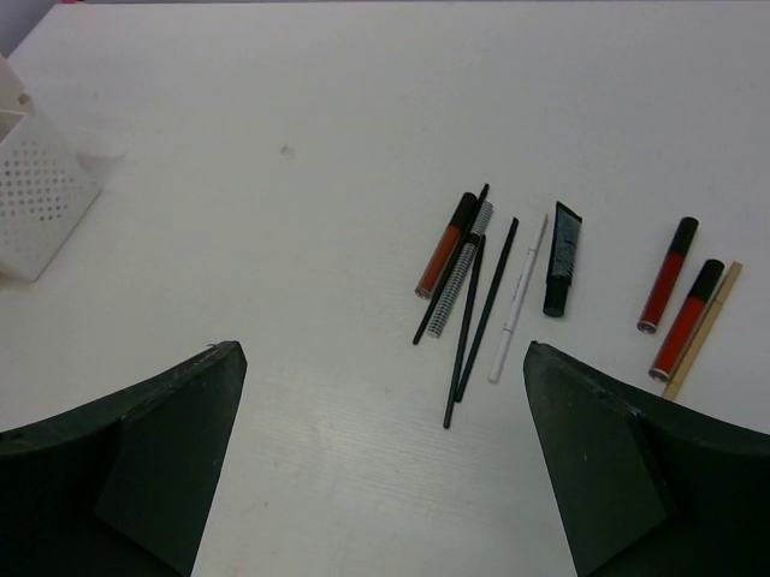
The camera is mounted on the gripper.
* **Euclidean distance to the white pencil near (x=522, y=283) from fingertips (mm):** 241
* **the short black pencil near (x=514, y=222) horizontal side vs hand:** right
* **gripper lateral delta to the black squeeze tube near (x=566, y=243) (mm; count right as positive):** 140
* **TCP to the black squeeze tube near (x=566, y=243) along tool axis (mm):** 181
* **axial distance tip to the short black pencil near (x=514, y=222) (mm):** 216
